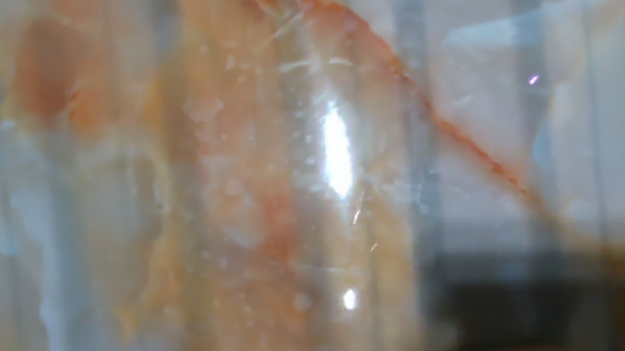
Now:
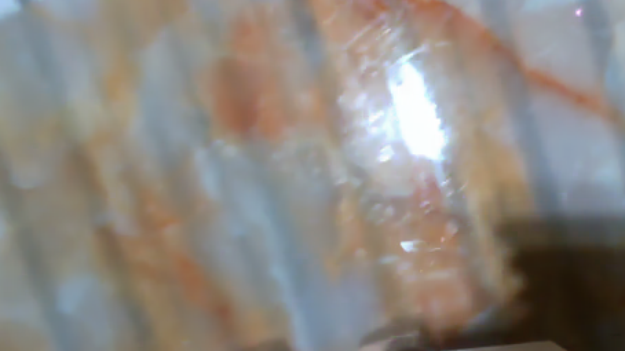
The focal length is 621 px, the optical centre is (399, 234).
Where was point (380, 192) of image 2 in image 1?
[215, 235]
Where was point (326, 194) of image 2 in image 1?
[142, 224]
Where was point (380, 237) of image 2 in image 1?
[202, 296]
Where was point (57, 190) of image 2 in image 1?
out of view
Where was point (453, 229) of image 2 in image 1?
[305, 303]
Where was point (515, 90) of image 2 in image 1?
[418, 139]
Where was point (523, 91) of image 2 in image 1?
[428, 143]
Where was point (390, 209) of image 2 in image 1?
[223, 261]
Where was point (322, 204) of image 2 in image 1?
[134, 236]
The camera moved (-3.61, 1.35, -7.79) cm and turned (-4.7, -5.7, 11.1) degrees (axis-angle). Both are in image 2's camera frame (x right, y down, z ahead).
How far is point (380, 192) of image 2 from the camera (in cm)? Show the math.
Match in image 1: (215, 235)
Lens distortion: small
Without the rotation = (215, 235) rotated by (4.7, 5.7, -11.1) degrees = (279, 214)
Shift in x = 279 - 380 = -101 px
Pixels from centre = 279 - 399 = -120 px
Depth = (focal length * move right - pixels from centre * move ahead) / shift = (621 * (-3.61) - (-120) * (-7.79)) / (-101) = (-2241.81 - 934.8) / (-101) = -3176.61 / (-101) = 31.5 cm
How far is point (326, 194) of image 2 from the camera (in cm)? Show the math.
Match in image 1: (142, 224)
Lens distortion: small
Without the rotation = (142, 224) rotated by (4.7, 5.7, -11.1) degrees = (209, 217)
Shift in x = 209 - 326 = -117 px
Pixels from centre = 209 - 399 = -190 px
Depth = (focal length * move right - pixels from centre * move ahead) / shift = (621 * (-3.61) - (-190) * (-7.79)) / (-117) = (-2241.81 - 1480.1) / (-117) = -3721.91 / (-117) = 31.8 cm
